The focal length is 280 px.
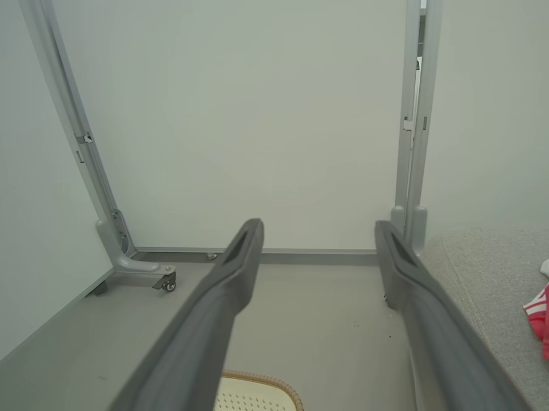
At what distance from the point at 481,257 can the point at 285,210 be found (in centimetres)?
59.5

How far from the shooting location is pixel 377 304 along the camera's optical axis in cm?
76.2

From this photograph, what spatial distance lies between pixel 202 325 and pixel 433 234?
90.1cm

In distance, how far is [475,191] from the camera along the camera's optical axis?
0.732m

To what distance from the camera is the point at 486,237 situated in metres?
0.417

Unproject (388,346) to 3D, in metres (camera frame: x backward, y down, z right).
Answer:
(-0.643, 0.342, 0.274)

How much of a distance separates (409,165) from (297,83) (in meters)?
0.387

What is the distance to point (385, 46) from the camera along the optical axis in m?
0.661

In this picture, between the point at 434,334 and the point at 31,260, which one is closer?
the point at 434,334

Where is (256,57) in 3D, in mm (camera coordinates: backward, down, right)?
(-742, -391, -47)

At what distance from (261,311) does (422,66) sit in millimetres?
793

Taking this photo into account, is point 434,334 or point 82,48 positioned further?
point 82,48

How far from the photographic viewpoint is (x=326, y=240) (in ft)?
3.003

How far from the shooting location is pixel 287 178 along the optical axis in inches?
33.88

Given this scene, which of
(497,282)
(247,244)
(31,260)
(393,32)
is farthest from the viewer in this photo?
(31,260)

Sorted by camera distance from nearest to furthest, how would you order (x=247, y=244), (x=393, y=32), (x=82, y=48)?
(x=247, y=244)
(x=393, y=32)
(x=82, y=48)

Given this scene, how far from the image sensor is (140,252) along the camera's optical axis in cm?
111.7

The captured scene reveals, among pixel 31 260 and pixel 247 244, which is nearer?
pixel 247 244

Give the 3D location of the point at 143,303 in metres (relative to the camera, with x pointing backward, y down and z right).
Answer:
(-0.923, 0.311, -0.409)

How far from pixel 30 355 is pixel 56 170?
0.507m

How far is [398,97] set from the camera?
0.699 meters

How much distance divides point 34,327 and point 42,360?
4.62 inches

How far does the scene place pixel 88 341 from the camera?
0.818m
